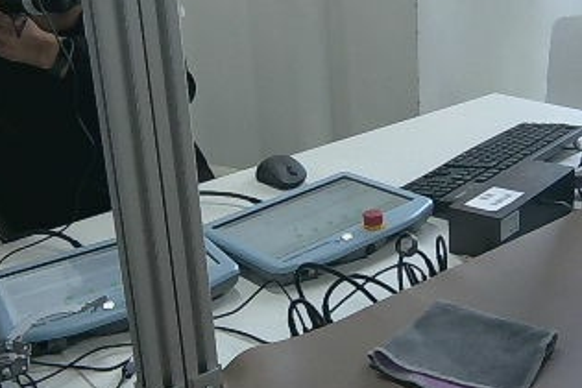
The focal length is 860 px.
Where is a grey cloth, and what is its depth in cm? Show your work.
Position in the image: (468, 357)
Edge pixels: (390, 338), (534, 378)
Apparent size = √((534 - 390)² + (378 - 338)²) = 149 px
True size ≈ 12.9 cm
Distance = focal length · true size / apparent size = 860 · 12.9 / 149 = 74.5 cm
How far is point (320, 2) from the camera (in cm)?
274.4
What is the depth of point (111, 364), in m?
0.970
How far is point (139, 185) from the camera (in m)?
0.633
